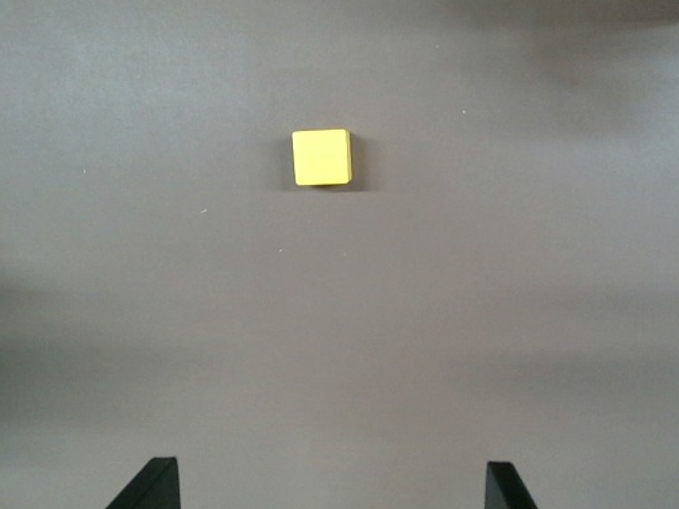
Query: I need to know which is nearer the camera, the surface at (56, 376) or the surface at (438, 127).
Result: surface at (438, 127)
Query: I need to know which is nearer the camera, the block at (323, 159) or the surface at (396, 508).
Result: block at (323, 159)
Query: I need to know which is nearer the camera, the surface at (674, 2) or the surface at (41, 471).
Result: surface at (674, 2)
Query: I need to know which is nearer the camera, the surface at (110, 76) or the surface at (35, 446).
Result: surface at (110, 76)
